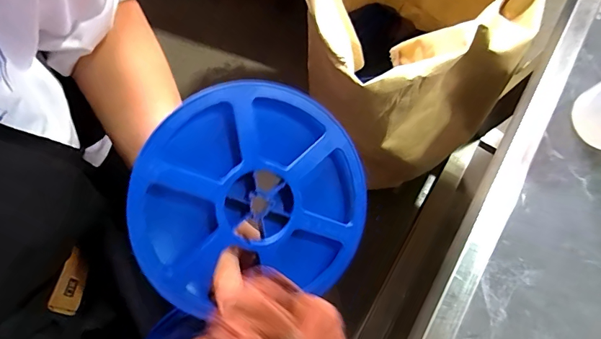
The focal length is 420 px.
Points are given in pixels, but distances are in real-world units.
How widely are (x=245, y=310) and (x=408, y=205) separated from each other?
70.2 cm

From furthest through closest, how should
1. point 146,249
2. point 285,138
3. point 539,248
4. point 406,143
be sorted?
1. point 406,143
2. point 539,248
3. point 285,138
4. point 146,249

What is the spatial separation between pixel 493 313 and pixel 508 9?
396 millimetres

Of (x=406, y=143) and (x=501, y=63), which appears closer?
(x=501, y=63)

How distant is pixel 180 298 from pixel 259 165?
0.11 metres

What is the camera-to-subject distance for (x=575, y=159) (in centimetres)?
43.1

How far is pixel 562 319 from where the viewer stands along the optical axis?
1.239 ft

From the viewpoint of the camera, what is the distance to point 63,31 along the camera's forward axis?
303 millimetres

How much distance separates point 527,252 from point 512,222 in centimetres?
3.0

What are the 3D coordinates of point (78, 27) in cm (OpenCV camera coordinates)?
(-16.4, -10.5, 30.8)

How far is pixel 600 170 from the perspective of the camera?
0.43 m

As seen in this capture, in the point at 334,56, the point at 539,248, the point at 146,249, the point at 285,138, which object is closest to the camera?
the point at 146,249

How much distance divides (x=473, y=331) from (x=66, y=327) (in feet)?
1.13

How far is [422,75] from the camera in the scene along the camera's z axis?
1.423 feet

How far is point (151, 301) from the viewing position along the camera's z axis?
368mm

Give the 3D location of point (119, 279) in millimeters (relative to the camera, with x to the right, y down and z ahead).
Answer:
(-155, 94, 358)

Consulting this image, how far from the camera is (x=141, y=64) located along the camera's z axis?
35.3 cm

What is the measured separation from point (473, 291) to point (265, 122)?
0.801ft

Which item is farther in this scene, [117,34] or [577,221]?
[577,221]

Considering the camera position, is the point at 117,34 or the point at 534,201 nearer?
the point at 117,34

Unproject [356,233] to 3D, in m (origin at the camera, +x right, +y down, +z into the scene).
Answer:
(0.045, 0.051, 0.334)

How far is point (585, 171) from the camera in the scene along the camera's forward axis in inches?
16.81

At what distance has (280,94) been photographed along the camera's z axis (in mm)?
307
